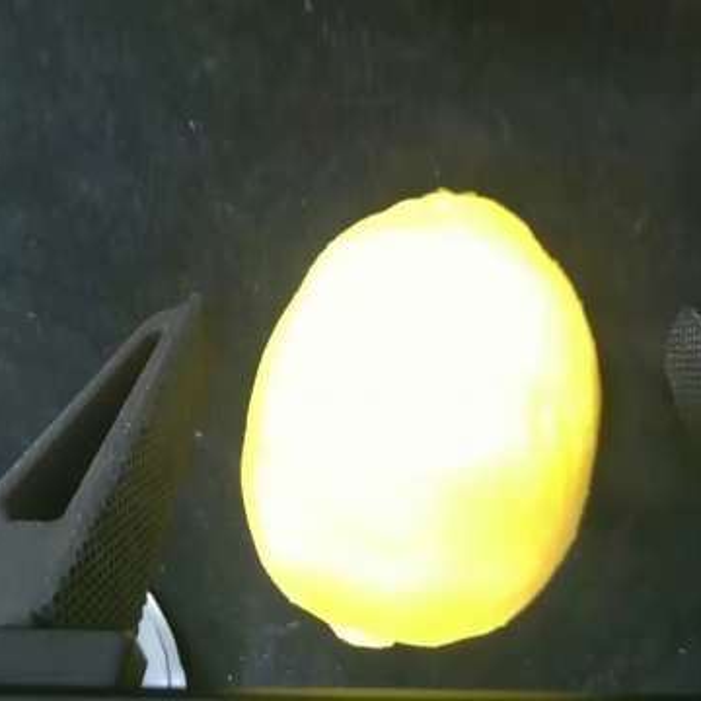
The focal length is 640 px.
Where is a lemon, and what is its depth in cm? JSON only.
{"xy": [427, 405], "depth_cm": 10.2}
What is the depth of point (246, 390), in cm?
14.9
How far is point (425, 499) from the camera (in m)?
0.103
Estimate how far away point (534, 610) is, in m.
0.159
